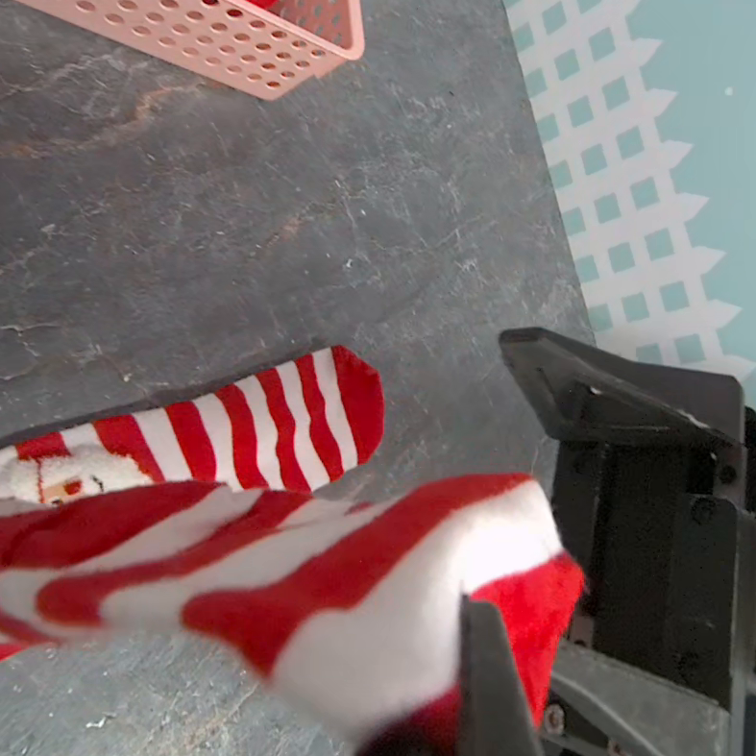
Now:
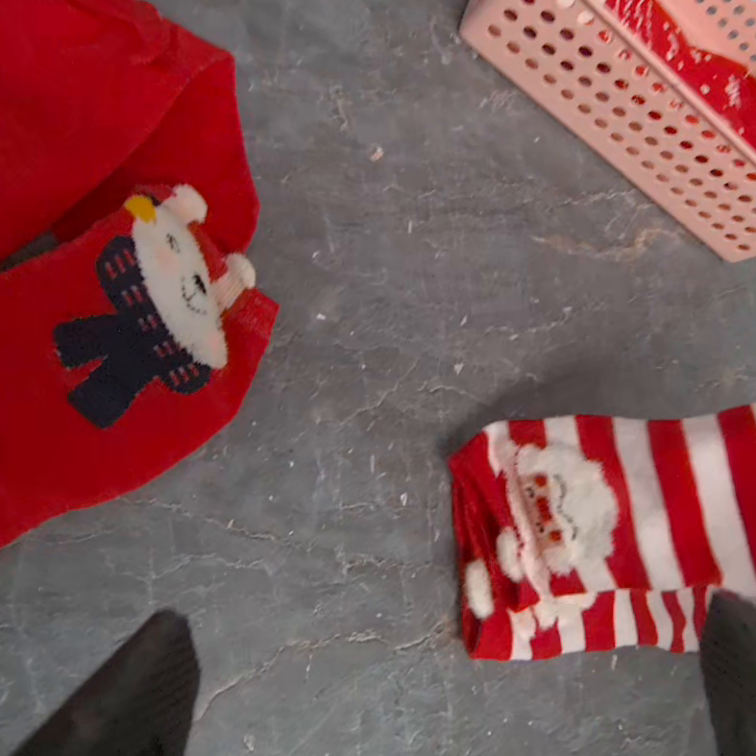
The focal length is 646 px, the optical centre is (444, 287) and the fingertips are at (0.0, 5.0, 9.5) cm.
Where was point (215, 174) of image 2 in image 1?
out of view
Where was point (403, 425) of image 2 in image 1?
out of view
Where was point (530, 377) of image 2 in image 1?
[9, 328]
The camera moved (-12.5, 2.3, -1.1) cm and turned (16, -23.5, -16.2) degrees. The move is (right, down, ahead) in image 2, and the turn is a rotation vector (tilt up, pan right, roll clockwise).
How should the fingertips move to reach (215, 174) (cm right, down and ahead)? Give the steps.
In image 1: out of view, so can't triangulate
Estimated depth ≈ 27.5 cm
Right of the camera ≈ -9.8 cm
Down from the camera ≈ -4.5 cm
From the fingertips = (right, down, depth) - fingertips = (-9.8, -4.5, 27.5) - (0.0, 5.0, 9.5) = (-9.8, -9.5, 18.0) cm
Is that point where the fingertips would close? no
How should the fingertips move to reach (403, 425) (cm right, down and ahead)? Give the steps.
In image 1: out of view, so can't triangulate
Estimated depth ≈ 30.3 cm
Right of the camera ≈ -1.9 cm
Down from the camera ≈ 6.1 cm
From the fingertips = (right, down, depth) - fingertips = (-1.9, 6.1, 30.3) - (0.0, 5.0, 9.5) = (-1.9, 1.1, 20.8) cm
Is that point where the fingertips would close? no
